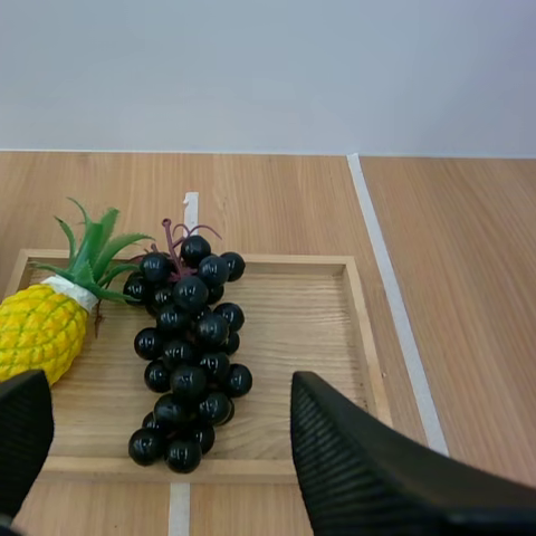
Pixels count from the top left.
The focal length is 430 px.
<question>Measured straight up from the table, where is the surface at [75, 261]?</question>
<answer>6.1 cm</answer>
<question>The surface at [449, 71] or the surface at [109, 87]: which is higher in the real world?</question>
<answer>The surface at [449, 71]</answer>
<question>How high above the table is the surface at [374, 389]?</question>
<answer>2.4 cm</answer>
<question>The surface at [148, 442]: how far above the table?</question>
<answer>4.0 cm</answer>
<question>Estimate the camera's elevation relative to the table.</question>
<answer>28.8 cm</answer>
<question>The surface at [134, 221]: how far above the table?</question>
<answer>0.0 cm</answer>
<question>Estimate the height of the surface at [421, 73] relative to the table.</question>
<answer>9.0 cm</answer>
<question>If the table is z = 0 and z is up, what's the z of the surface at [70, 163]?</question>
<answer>0.0 cm</answer>
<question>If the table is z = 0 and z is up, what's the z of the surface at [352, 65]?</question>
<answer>9.6 cm</answer>
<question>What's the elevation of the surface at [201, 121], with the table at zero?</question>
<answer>3.7 cm</answer>
